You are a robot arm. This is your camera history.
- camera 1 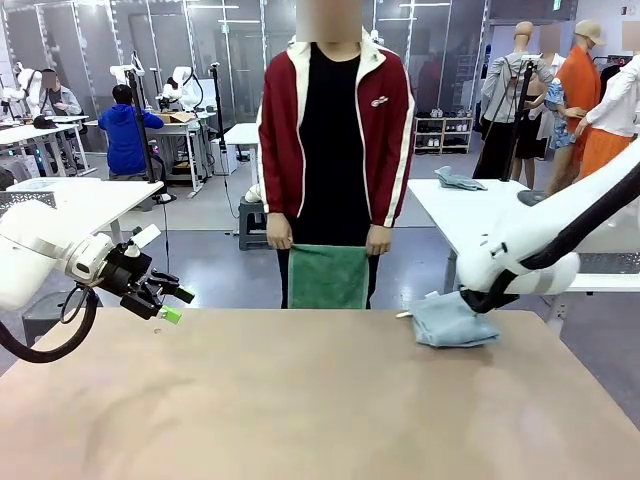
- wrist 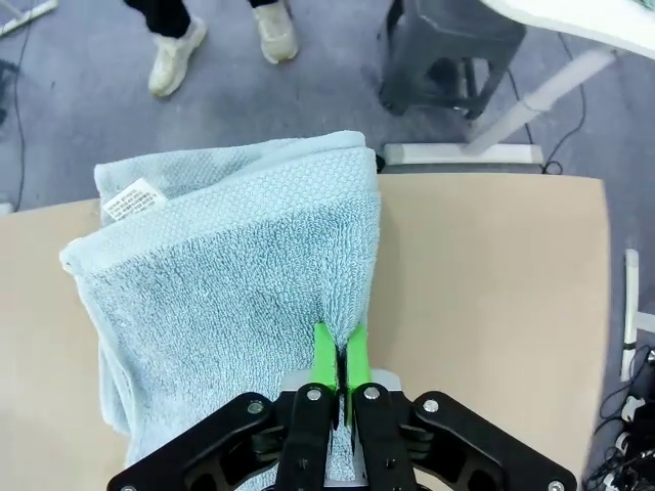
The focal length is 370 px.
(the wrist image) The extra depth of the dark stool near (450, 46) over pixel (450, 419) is 61.7 centimeters.
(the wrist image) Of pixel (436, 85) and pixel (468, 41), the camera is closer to pixel (468, 41).
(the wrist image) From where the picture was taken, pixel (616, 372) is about 104.2 centimeters away.
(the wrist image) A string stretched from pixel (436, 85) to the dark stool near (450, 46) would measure 30.9 centimeters.
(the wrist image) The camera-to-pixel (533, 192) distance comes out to 19.3 centimeters.
